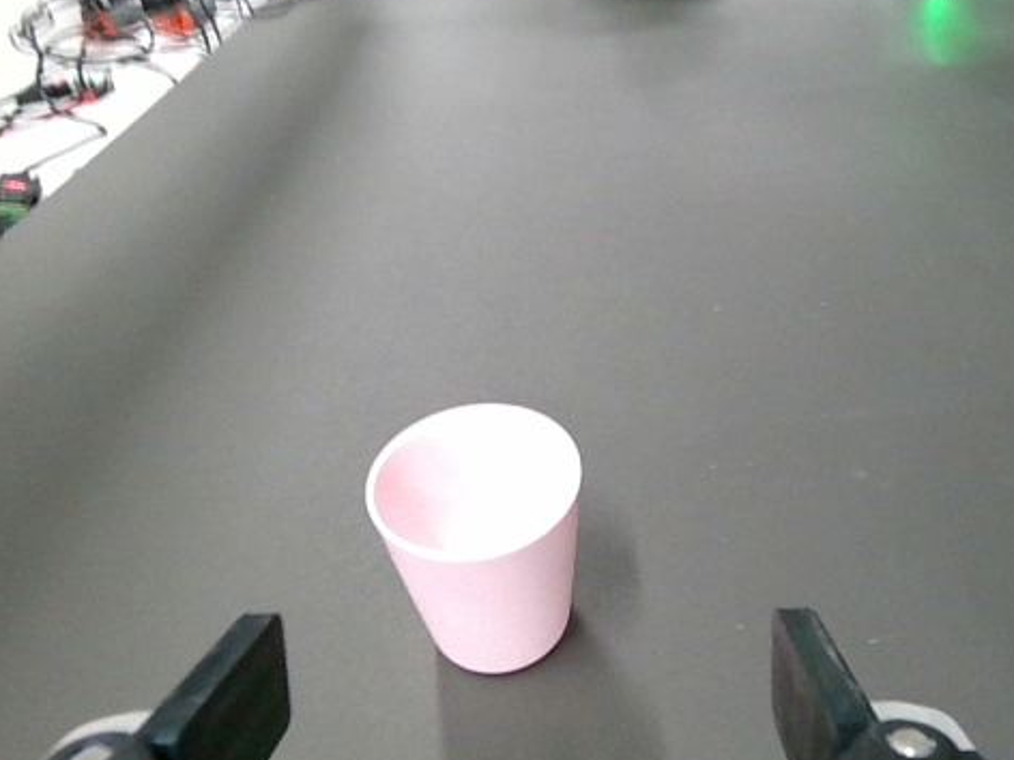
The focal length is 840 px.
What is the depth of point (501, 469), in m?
0.330
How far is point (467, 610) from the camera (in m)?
0.283
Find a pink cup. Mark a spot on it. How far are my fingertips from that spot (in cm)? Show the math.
Where the fingertips would meet: pixel (534, 669), depth ≈ 16.4 cm
Pink cup: pixel (473, 494), depth ≈ 33.4 cm
Ahead = object depth − fingertip depth = 33.4 − 16.4 = 17.0 cm
Right of the fingertips ≈ -3.5 cm
Down from the fingertips ≈ -0.6 cm
Total distance = √(ahead² + right² + down²) = √(17.0² + (-3.5)² + (-0.6)²) = 17.4 cm
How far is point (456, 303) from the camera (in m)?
0.539
